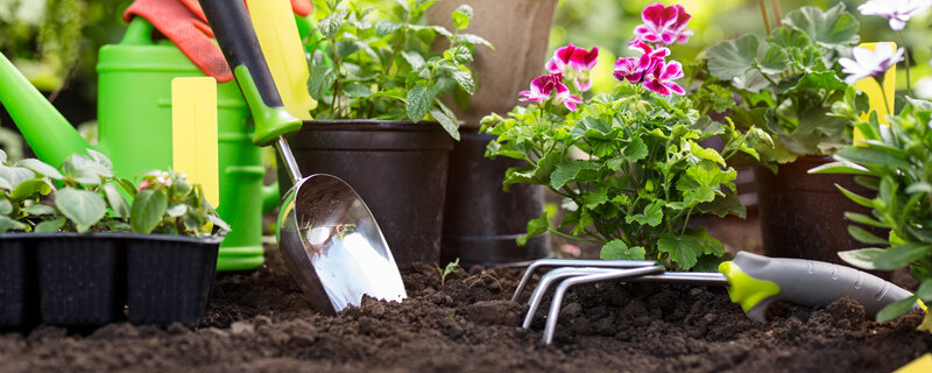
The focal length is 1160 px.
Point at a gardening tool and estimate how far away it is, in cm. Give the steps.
Pixel: (735, 276)
Edge pixels: (519, 283), (920, 304)
Size in the image = sqrt((920 - 519)^2 + (304 - 283)^2) = 402 px
Physical size: about 27.0 cm
Depth = focal length * physical size / size in the image = 1160 * 27.0 / 402 = 77.9 cm
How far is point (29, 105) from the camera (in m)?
0.893
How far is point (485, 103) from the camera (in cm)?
105.9
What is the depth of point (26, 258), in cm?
71.3
